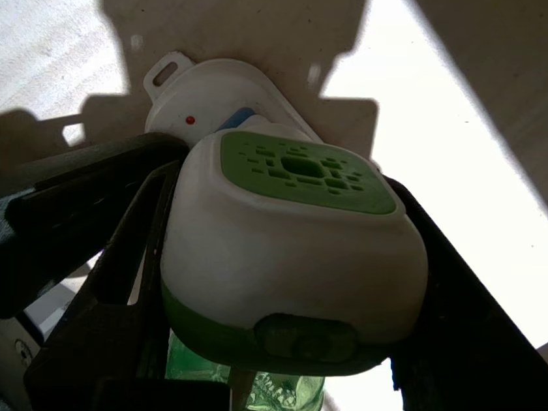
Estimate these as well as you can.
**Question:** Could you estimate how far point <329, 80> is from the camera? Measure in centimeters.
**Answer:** 16.7

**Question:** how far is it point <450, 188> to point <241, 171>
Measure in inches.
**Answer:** 5.7

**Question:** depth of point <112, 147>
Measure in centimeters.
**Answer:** 13.4

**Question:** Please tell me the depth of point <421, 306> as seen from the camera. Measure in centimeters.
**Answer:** 8.5

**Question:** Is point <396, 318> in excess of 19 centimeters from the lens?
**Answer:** no

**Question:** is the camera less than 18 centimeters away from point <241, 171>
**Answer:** yes

